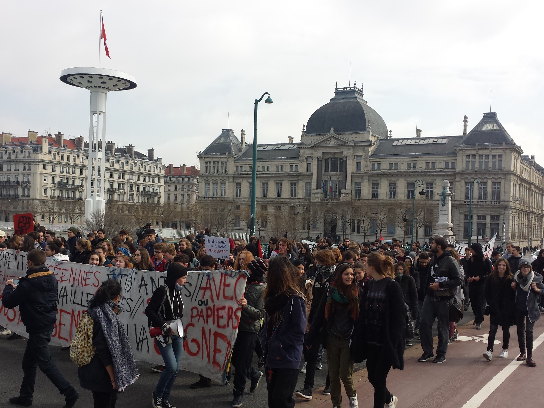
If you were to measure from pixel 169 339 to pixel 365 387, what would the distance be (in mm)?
3171

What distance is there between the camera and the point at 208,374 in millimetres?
7411

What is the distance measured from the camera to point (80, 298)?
8.86m

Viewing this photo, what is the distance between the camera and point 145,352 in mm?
7929

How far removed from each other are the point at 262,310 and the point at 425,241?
7332cm

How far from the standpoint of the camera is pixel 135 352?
8.02m

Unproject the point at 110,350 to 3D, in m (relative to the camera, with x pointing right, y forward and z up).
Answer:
(-1.50, 4.99, -1.36)

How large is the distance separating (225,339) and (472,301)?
8425mm

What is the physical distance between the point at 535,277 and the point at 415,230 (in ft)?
231

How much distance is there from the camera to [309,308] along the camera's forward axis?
8212mm

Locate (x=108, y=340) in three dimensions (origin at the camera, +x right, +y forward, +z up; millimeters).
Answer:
(-1508, 4991, -1266)

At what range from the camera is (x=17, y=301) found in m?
6.37

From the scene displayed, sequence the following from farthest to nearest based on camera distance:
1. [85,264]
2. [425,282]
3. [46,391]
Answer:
[425,282] → [85,264] → [46,391]

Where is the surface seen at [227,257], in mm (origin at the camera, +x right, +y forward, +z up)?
(-1254, 15382, -1517)

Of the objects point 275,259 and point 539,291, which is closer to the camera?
point 275,259

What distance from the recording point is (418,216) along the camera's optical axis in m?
79.0

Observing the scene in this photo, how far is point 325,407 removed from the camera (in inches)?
276

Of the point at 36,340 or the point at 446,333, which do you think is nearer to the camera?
the point at 36,340

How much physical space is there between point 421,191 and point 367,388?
42.2 meters

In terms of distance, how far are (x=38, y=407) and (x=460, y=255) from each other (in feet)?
46.9

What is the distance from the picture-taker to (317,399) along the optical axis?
730cm

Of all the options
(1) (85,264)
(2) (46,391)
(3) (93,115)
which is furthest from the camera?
(3) (93,115)

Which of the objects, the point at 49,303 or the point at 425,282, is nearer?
the point at 49,303
